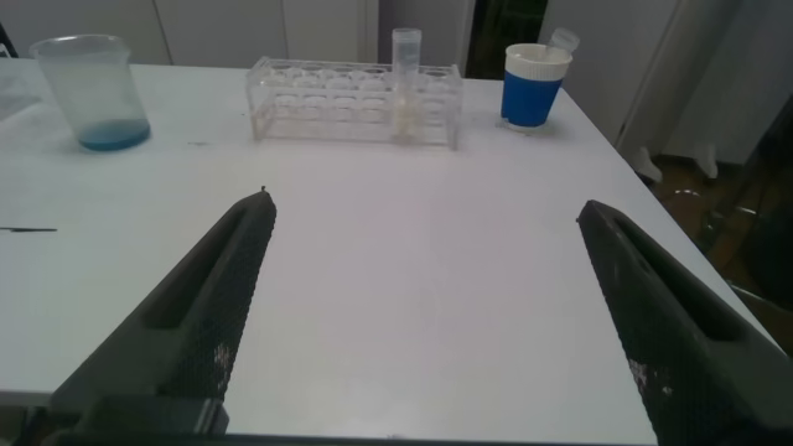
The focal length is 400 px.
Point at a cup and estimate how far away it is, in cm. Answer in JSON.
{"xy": [538, 62], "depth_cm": 45.4}
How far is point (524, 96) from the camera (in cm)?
48.4
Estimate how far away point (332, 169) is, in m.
0.427
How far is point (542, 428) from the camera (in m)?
0.224
